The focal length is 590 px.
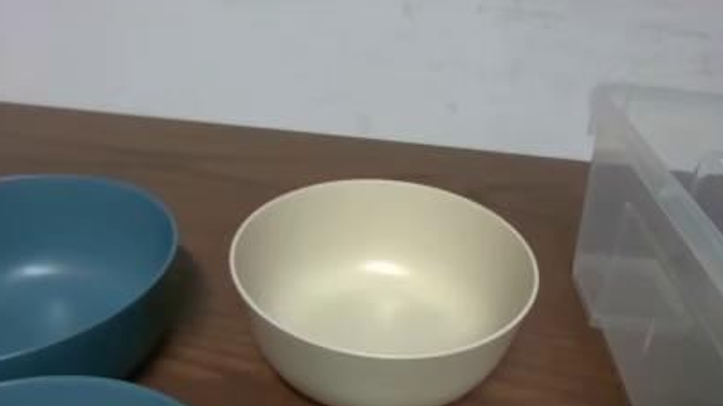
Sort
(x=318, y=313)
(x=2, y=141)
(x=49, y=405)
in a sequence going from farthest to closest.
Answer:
(x=2, y=141)
(x=318, y=313)
(x=49, y=405)

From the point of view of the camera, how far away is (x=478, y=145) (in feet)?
2.012

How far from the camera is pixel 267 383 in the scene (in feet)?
1.050

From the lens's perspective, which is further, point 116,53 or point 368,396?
point 116,53

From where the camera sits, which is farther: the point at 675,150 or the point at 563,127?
the point at 563,127

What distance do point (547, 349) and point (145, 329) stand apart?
0.760 feet

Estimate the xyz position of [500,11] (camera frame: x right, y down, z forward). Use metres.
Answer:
(0.130, -0.177, 0.548)

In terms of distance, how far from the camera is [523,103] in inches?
23.06

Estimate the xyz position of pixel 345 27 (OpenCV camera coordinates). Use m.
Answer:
(-0.014, -0.167, 0.577)

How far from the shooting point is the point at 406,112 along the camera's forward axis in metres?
0.607

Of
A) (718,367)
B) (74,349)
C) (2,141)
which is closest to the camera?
(718,367)

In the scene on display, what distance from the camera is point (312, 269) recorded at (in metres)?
0.384

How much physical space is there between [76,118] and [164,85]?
0.098 metres

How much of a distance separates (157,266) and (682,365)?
0.908ft

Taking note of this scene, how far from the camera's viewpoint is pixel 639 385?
0.979 feet

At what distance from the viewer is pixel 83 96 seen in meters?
0.650

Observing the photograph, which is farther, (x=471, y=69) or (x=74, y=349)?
(x=471, y=69)

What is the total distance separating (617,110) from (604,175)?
1.52 inches

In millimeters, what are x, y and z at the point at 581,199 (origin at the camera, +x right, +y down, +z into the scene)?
(204, -3, 532)

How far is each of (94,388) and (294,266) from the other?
0.158 m

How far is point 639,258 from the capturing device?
0.967 ft

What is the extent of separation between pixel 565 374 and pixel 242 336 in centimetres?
19.3

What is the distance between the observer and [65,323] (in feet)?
1.160
